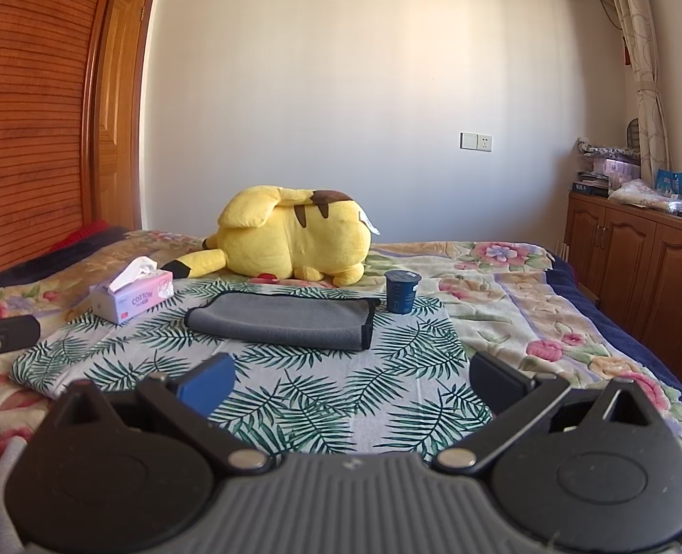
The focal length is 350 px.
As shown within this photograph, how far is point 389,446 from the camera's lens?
32.5 cm

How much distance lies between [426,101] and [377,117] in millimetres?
270

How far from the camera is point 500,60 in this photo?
4.879ft

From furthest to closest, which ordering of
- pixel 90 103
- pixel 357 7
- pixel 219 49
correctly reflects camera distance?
pixel 219 49
pixel 357 7
pixel 90 103

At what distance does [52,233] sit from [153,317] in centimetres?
59.8

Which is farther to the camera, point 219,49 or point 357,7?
point 219,49

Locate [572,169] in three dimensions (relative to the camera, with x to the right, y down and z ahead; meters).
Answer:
(1.279, -0.593, 1.608)

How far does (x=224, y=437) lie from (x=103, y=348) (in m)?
0.52

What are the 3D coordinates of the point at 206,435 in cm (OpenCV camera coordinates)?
(-2.7, 3.1, 6.2)

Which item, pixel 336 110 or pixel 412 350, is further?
pixel 336 110

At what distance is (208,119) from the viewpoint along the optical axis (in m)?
1.76

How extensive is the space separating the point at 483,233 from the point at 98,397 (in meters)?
1.94

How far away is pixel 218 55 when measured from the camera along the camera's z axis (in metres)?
1.64

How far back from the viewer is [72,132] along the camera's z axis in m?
0.80

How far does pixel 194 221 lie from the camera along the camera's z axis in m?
1.97

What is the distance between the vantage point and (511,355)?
1.725 feet

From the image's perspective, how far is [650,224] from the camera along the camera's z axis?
38.16 inches

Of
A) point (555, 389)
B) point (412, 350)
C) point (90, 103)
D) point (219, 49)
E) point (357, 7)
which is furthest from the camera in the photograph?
point (219, 49)

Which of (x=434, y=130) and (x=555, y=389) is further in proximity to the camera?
(x=434, y=130)

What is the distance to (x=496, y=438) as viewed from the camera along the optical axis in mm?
60

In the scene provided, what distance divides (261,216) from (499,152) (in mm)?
1408

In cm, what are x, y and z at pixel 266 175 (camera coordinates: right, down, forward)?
(-40.2, -54.4, 183.7)

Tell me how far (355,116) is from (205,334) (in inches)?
59.01
